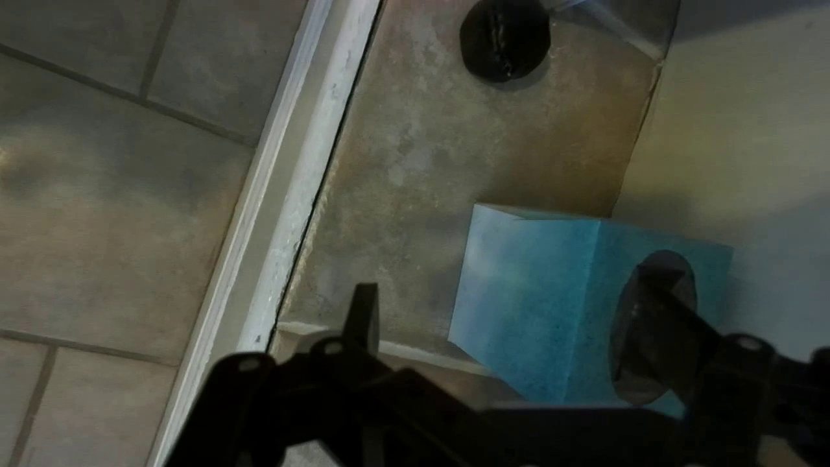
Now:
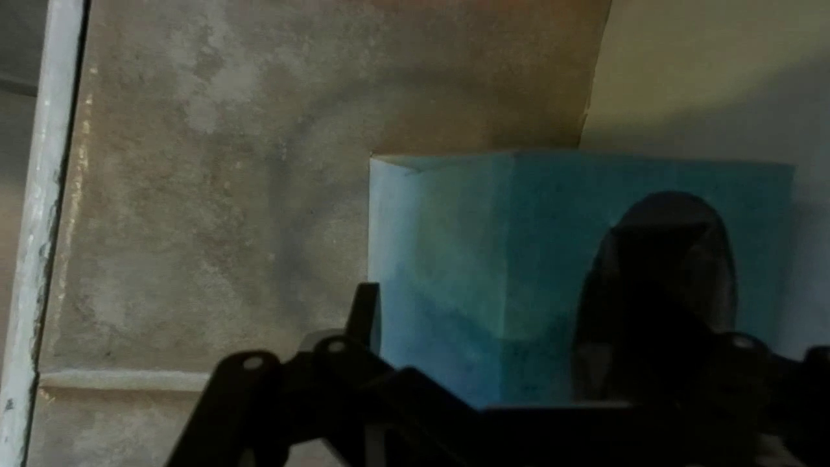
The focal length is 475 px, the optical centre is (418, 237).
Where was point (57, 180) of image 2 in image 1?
[312, 204]
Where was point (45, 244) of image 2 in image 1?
[298, 241]
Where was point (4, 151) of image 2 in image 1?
[146, 160]
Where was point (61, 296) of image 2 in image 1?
[300, 274]
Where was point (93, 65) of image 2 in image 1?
[346, 139]
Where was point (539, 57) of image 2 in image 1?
[592, 159]
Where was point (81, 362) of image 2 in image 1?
[303, 318]
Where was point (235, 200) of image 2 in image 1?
[404, 229]
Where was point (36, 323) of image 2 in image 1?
[283, 289]
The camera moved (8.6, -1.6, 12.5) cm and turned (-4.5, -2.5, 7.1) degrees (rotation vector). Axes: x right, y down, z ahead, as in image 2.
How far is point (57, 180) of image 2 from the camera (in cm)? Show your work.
Match in image 1: (312, 204)
Lens distortion: small
Without the rotation = (312, 204) rotated by (4.5, 2.5, -7.1) degrees = (327, 179)
Parallax in x = 327 − 57 = 270 px
Pixels from centre = 327 − 418 = -91 px
Depth = (focal length × move right − pixels from centre × move ahead) / parallax = (475 × 8.6 − (-91) × 12.5) / 270 = (4085 − (-1137.5)) / 270 = 5222.5 / 270 = 19.3 cm
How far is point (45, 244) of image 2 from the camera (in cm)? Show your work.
Match in image 1: (298, 241)
Lens distortion: small
Without the rotation = (298, 241) rotated by (4.5, 2.5, -7.1) degrees = (319, 217)
Parallax in x = 319 − 45 = 274 px
Pixels from centre = 319 − 418 = -99 px
Depth = (focal length × move right − pixels from centre × move ahead) / parallax = (475 × 8.6 − (-99) × 12.5) / 274 = (4085 − (-1237.5)) / 274 = 5322.5 / 274 = 19.4 cm
